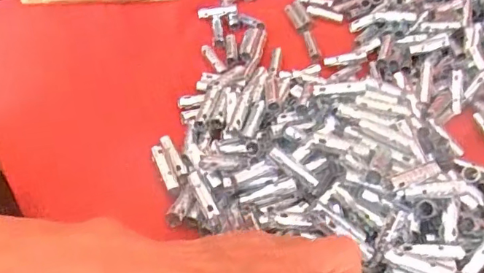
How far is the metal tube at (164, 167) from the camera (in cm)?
33.7
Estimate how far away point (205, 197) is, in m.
0.31
